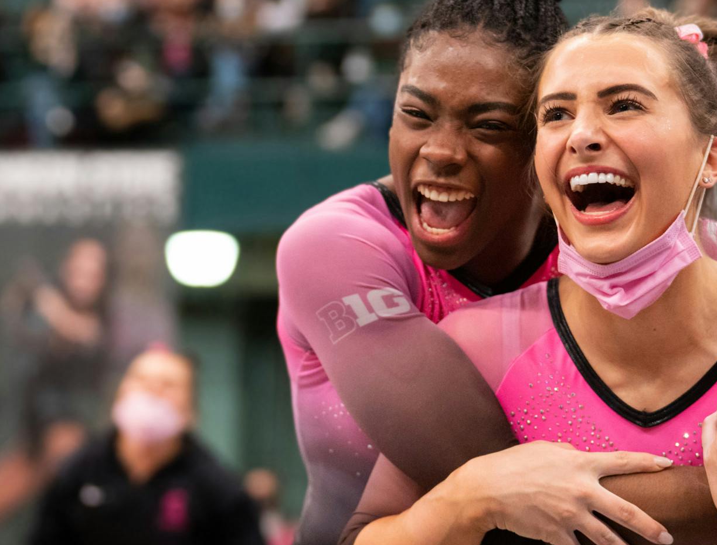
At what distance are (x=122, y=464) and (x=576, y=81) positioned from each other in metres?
3.67

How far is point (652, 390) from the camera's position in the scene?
2.43 metres

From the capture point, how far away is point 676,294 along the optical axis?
2.46 metres

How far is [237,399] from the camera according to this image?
13992 mm

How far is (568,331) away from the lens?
254 cm

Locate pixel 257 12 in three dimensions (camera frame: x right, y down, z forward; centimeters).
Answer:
(-92, -237, 1294)

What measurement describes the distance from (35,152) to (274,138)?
2.15m

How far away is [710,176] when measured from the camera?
2.50 m

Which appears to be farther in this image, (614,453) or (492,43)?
(492,43)

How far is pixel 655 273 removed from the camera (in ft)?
7.89

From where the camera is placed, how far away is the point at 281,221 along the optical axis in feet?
38.1

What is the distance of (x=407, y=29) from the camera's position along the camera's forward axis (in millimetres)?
2925

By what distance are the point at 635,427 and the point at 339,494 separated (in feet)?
2.67

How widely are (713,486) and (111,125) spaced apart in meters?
10.2

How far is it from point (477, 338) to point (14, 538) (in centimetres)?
865

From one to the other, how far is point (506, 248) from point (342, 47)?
385 inches

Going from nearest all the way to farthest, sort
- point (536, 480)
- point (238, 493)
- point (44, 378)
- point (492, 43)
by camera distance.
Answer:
point (536, 480), point (492, 43), point (238, 493), point (44, 378)

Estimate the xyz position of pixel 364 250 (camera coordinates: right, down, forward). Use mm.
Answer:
(11, -42, 2701)

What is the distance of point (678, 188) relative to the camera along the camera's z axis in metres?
2.41

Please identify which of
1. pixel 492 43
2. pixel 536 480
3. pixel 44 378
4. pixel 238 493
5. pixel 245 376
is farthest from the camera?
pixel 245 376

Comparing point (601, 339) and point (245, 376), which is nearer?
point (601, 339)

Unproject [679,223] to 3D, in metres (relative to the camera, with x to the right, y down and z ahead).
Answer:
(0.56, -0.08, 2.41)

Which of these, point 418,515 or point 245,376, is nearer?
point 418,515
